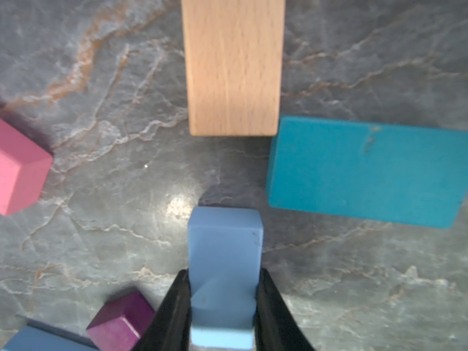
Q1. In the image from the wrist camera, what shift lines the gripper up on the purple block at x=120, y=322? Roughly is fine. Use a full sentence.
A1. Relative to where the gripper currently aims, the purple block at x=120, y=322 lies 5 centimetres left and 2 centimetres down.

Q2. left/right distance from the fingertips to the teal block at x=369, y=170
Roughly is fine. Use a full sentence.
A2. Lining my fingers up with the teal block at x=369, y=170 takes a sideways move of 5 centimetres right.

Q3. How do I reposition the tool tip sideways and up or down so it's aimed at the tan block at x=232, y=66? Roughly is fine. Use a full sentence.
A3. Relative to where the gripper currently aims, the tan block at x=232, y=66 lies 0 centimetres right and 9 centimetres up.

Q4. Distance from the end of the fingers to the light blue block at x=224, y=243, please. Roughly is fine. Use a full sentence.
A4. The distance from the fingertips to the light blue block at x=224, y=243 is 3 centimetres.

